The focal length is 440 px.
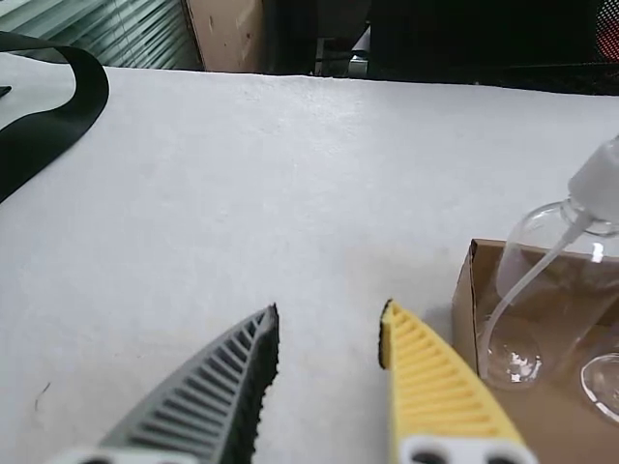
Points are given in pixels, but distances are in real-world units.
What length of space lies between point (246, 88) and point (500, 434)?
0.441 m

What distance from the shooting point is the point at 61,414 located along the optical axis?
9.01 inches

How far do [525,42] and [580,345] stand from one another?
43.8 cm

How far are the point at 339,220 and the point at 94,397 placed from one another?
0.191 m

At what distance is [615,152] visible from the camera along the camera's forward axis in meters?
0.133

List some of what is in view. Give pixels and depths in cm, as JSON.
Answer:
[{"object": "capped bottle", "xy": [545, 280], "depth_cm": 17.3}]

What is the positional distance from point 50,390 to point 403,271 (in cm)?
21.9

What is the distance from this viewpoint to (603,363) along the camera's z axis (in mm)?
228

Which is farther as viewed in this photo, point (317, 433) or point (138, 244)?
point (138, 244)

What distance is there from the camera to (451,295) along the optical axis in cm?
27.6

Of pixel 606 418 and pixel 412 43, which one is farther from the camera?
pixel 412 43

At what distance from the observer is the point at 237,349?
4.18 inches

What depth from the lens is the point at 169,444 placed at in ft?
0.261

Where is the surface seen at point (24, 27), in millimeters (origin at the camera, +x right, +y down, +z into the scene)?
(-424, -306, 647)

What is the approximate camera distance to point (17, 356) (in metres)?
0.253

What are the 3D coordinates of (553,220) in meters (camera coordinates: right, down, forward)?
(0.091, -0.004, 0.163)

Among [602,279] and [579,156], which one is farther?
[579,156]

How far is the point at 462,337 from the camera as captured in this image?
8.80 inches
